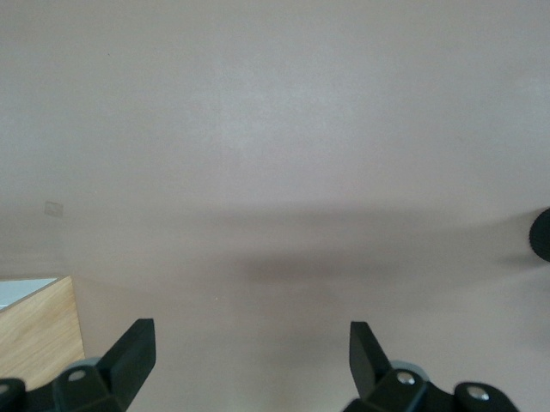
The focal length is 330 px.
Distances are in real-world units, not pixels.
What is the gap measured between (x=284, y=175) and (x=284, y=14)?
23.6 cm

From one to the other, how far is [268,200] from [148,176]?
195 millimetres

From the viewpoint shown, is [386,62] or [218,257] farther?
[218,257]

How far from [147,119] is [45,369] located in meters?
0.41

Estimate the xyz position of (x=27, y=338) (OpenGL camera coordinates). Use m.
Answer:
(-0.350, -0.184, -0.461)

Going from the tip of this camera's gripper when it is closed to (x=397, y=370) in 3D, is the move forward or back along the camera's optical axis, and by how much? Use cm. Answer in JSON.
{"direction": "back", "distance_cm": 5.4}

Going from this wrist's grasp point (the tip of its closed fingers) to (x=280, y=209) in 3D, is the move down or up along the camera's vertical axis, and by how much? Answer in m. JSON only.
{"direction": "up", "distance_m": 0.057}

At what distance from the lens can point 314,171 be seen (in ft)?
1.71

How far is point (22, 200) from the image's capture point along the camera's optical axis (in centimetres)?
53.8

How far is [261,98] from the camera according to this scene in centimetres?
50.3

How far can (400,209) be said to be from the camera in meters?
0.53

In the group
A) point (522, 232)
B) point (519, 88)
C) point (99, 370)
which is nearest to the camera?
point (99, 370)

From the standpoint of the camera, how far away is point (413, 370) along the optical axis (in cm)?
56.1

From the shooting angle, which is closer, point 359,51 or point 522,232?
point 359,51

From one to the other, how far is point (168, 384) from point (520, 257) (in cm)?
63.6

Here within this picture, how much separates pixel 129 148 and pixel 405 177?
1.427 feet

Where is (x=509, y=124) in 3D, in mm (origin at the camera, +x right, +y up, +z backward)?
(354, 126, -502)

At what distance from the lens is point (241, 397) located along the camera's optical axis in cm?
58.9

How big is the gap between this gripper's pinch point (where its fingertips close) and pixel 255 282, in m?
0.40

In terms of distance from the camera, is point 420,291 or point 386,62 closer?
point 386,62

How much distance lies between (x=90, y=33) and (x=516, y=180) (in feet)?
2.27

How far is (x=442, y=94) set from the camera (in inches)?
19.57

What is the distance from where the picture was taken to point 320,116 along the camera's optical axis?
1.659 ft

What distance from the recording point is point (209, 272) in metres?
0.55

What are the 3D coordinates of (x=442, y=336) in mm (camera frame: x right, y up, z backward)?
(281, -221, -562)

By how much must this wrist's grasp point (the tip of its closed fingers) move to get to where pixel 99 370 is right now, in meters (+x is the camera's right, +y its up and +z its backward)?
(-0.051, 0.003, 0.050)

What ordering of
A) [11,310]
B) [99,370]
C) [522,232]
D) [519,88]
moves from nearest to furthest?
[99,370]
[11,310]
[519,88]
[522,232]
